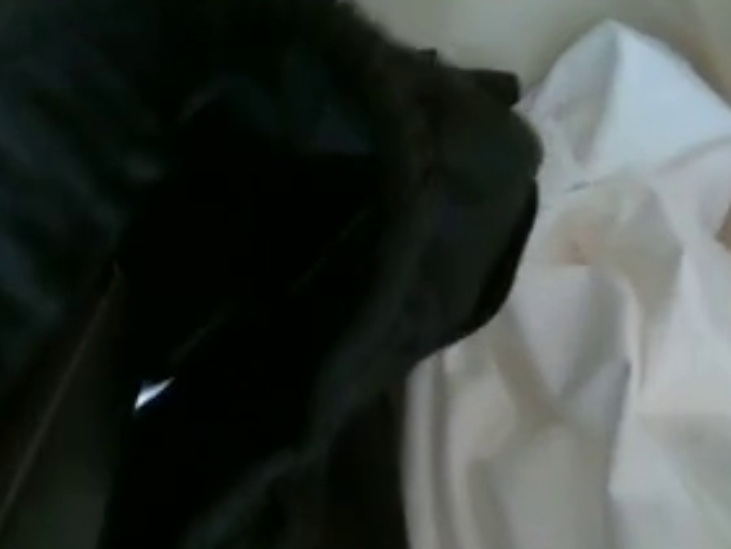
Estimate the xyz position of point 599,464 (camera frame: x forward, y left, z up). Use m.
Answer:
(0.299, -0.085, -0.069)

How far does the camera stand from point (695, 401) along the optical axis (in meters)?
0.316

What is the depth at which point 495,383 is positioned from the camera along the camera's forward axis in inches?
13.86

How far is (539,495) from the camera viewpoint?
292mm

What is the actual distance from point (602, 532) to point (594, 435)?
0.048m

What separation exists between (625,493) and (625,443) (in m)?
0.026

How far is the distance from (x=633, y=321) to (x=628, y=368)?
0.075 ft

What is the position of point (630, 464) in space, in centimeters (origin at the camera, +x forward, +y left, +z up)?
(29.3, -9.5, -6.8)

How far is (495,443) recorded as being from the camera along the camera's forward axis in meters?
0.321

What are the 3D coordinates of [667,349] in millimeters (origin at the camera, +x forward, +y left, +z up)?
(341, -124, -31)

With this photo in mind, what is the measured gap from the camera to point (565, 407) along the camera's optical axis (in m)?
0.331

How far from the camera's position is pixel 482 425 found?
32.9 centimetres

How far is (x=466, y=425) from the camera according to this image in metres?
0.328

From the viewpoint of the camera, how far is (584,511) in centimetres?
28.1

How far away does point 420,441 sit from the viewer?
32.1 cm
